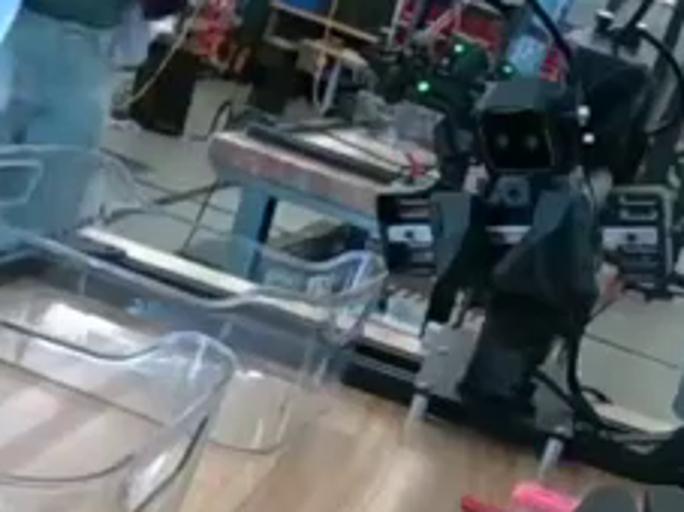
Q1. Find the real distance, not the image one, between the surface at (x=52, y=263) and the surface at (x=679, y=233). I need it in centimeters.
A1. The distance is about 48.9 centimeters.

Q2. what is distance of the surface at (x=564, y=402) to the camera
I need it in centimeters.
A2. Looks like 76.0 centimeters.

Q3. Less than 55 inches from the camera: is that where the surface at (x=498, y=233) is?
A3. Yep.

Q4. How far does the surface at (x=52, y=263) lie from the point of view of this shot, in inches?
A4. Maybe 32.6 inches.

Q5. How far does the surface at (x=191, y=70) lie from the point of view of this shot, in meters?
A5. 5.166 meters from the camera.

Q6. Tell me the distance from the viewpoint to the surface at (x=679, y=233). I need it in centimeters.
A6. It's 59.1 centimeters away.

